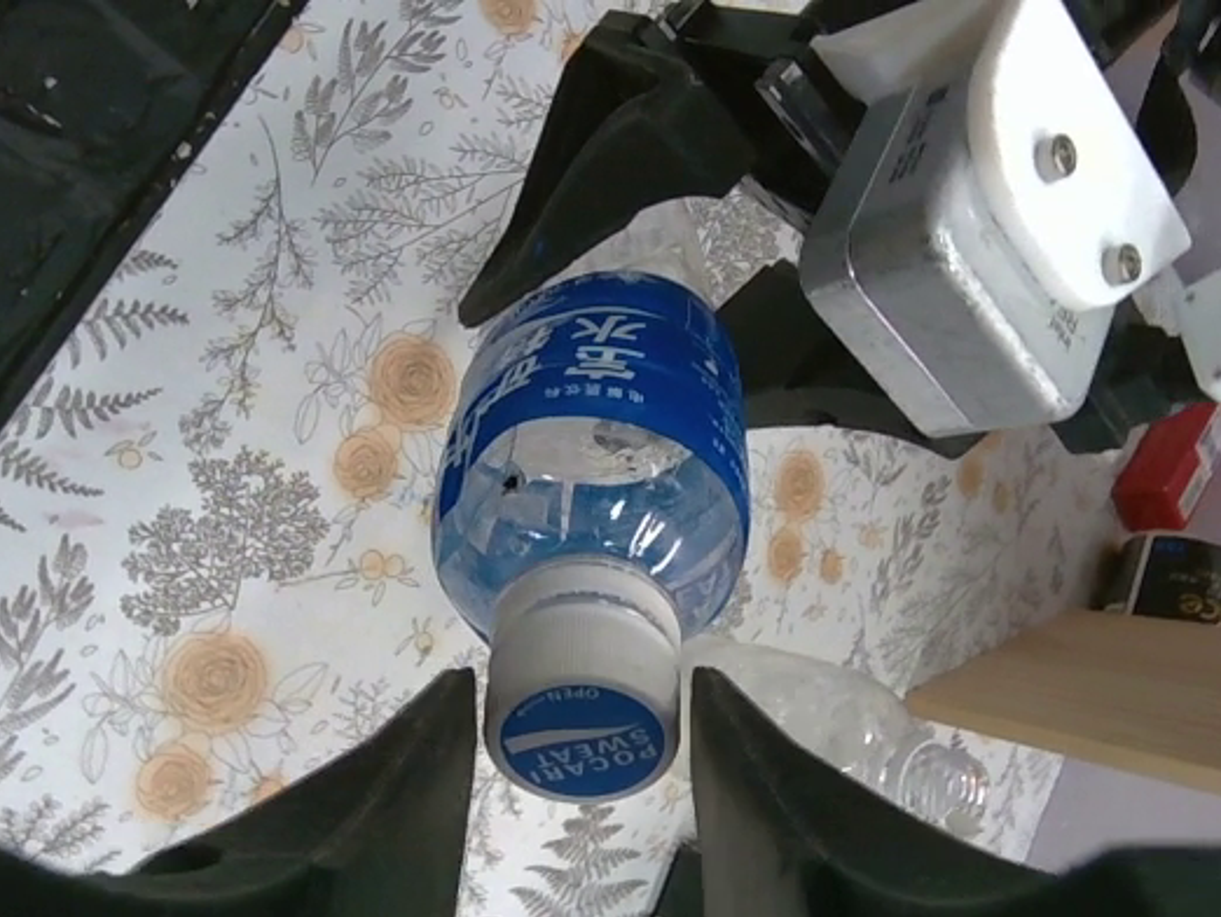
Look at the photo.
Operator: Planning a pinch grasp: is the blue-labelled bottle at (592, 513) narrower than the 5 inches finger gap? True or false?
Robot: True.
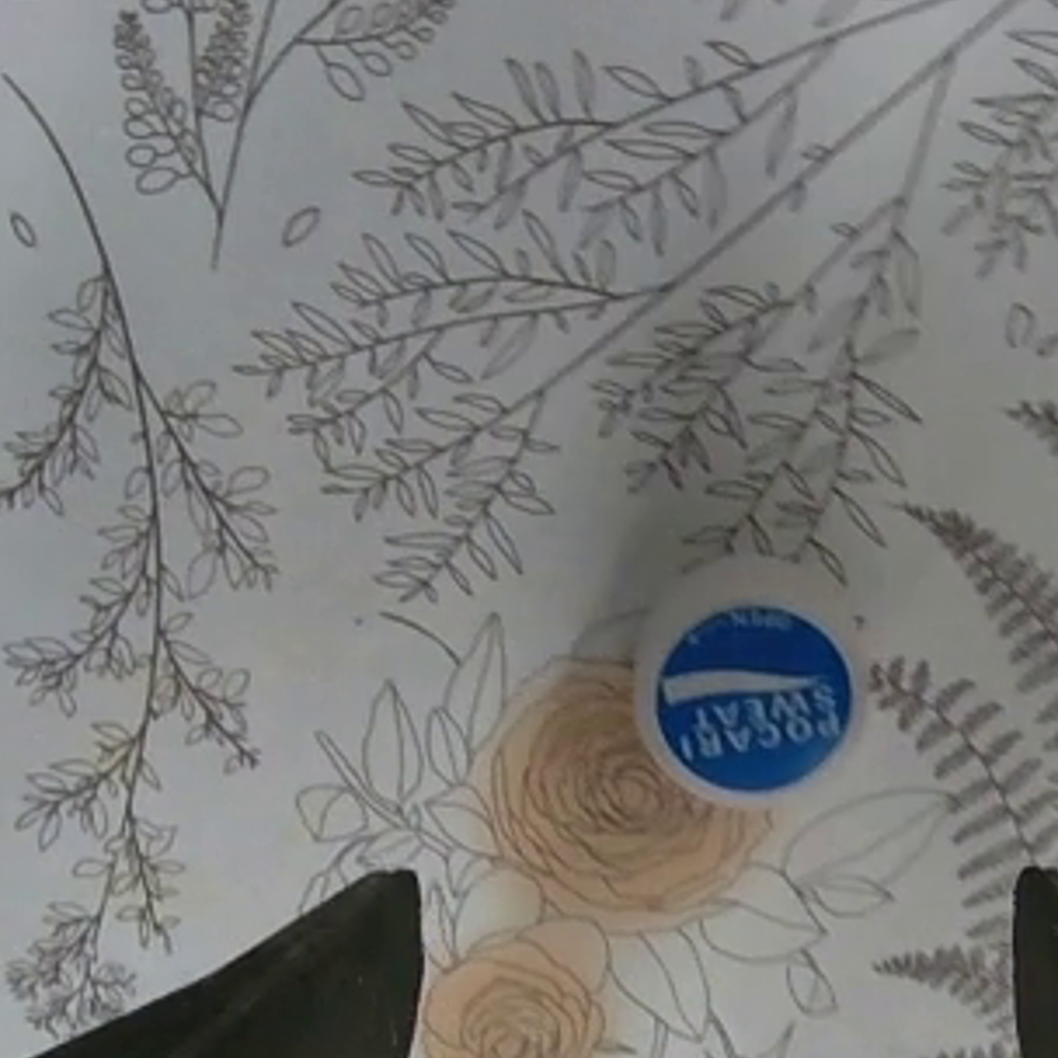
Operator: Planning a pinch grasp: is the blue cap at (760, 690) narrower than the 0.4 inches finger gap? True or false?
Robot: False.
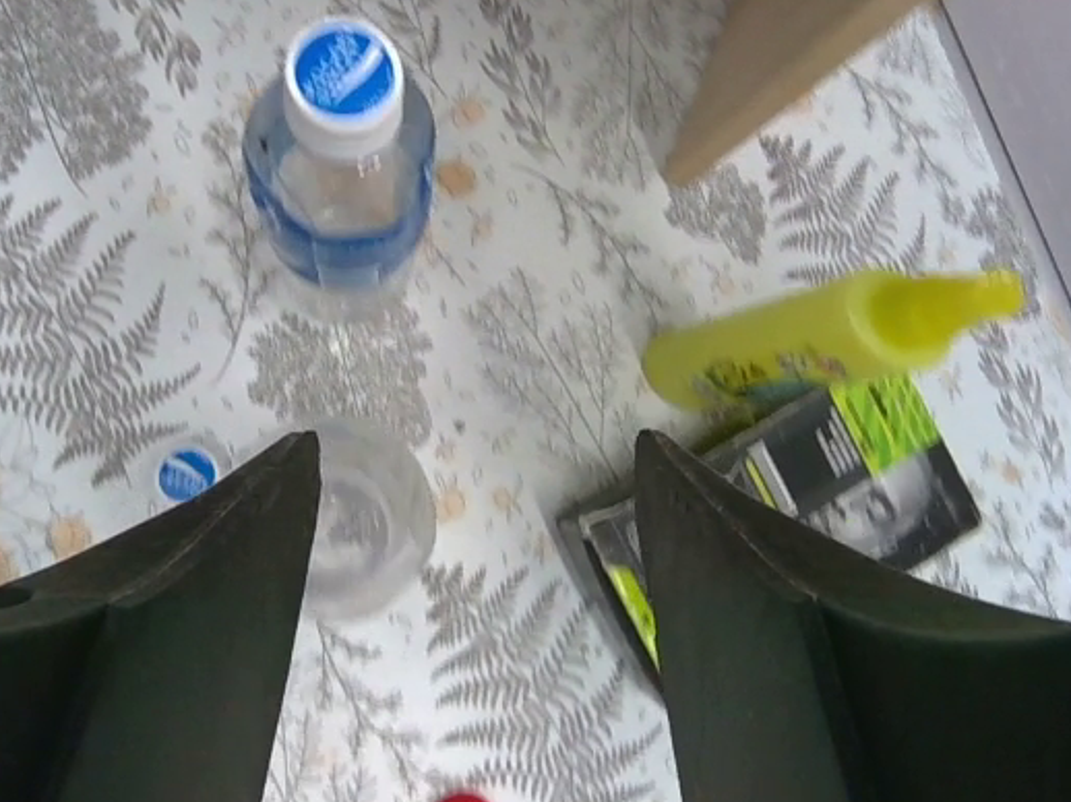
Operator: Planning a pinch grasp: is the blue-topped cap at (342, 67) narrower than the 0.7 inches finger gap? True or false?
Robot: False.
